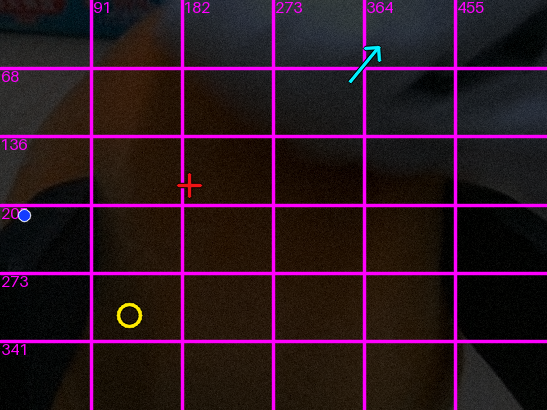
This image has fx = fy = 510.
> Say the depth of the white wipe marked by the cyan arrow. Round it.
5 cm
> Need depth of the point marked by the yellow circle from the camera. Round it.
8 cm
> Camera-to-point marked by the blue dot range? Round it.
7 cm
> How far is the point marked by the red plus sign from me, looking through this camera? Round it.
8 cm
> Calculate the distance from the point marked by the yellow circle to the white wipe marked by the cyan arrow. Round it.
6 cm
